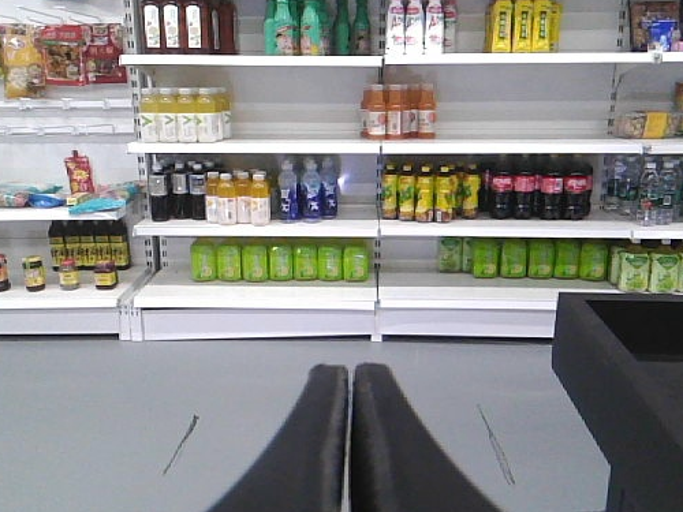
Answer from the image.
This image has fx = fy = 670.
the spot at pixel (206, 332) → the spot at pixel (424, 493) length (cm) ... 249
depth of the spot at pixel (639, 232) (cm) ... 238
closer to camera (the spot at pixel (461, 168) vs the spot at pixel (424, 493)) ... spot at pixel (424, 493)
